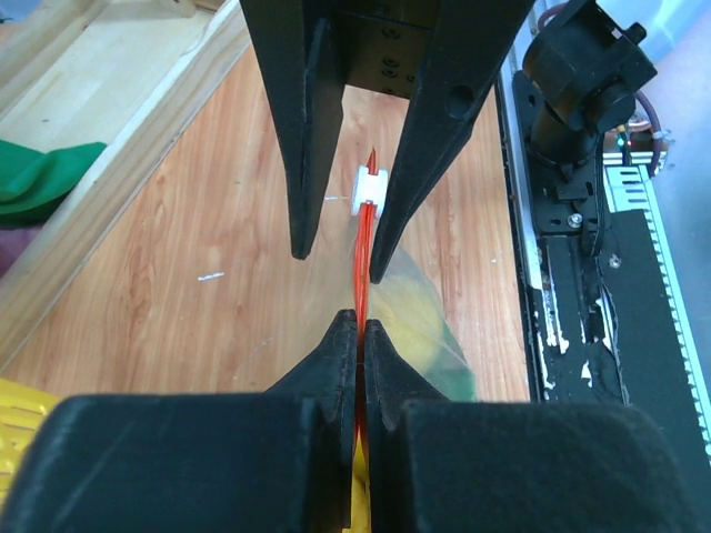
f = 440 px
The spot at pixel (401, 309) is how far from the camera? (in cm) 39.3 centimeters
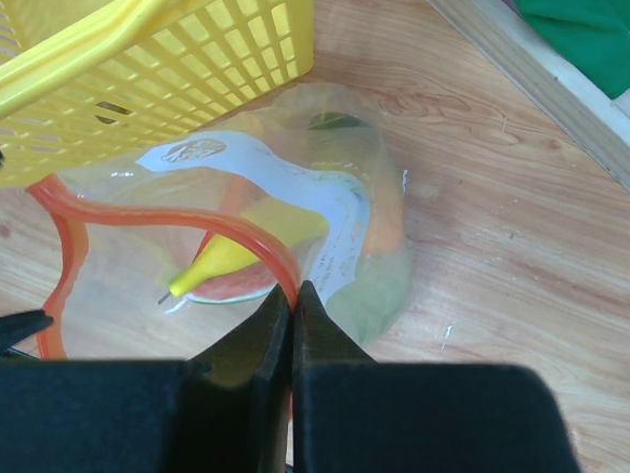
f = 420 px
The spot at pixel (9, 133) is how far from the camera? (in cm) 23.6 centimeters
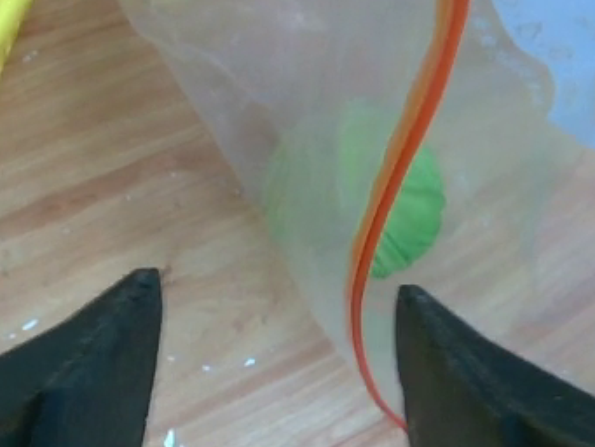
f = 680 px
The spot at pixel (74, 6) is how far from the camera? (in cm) 39.3 centimeters
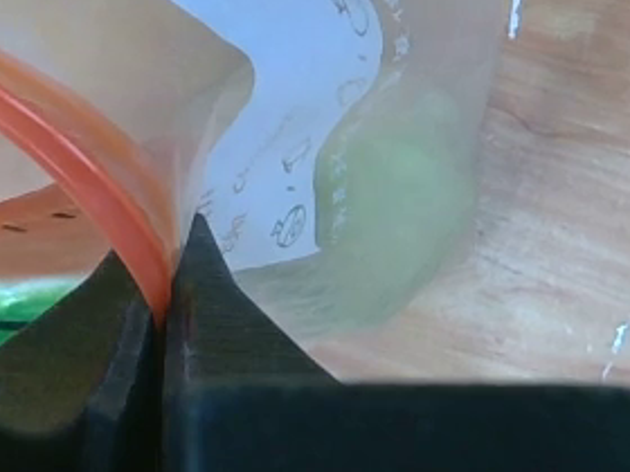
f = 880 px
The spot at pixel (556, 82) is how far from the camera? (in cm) 36.9 centimeters
